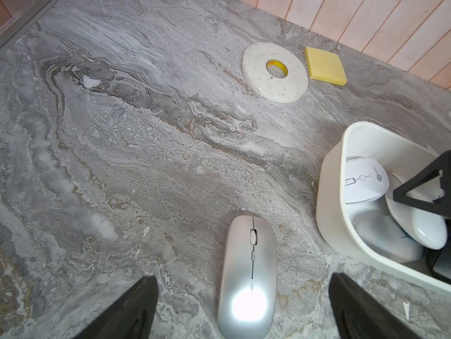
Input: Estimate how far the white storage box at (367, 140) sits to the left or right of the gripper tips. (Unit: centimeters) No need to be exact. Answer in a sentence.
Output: In the left-right direction, the white storage box at (367, 140) is displaced from the claw by 17 cm to the right.
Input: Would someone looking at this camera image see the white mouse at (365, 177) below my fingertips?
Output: Nope.
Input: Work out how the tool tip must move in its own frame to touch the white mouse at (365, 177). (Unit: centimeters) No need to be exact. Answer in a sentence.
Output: The hand-frame displacement from the fingertips to the white mouse at (365, 177) is 17 cm to the right, 3 cm down and 17 cm forward.
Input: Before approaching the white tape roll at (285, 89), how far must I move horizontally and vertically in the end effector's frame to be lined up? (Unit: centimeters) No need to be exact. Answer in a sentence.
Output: Aligning the claw with the white tape roll at (285, 89) in the tool frame takes 7 cm to the right and 6 cm up.
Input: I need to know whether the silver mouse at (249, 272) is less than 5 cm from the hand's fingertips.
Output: nope
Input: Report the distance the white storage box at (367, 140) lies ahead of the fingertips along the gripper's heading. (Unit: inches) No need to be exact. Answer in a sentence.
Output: Depth-wise, along the approach, the white storage box at (367, 140) lies in front of the fingers by 7 in.
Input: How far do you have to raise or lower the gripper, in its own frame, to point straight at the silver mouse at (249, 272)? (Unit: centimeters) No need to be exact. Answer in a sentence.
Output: The up/down offset of the silver mouse at (249, 272) from the tool axis, in the end effector's frame, is 7 cm down.
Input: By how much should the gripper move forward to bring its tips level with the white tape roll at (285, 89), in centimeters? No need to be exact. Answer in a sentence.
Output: Along the gripper's pointing direction, the white tape roll at (285, 89) lies ahead of the fingertips by 28 cm.
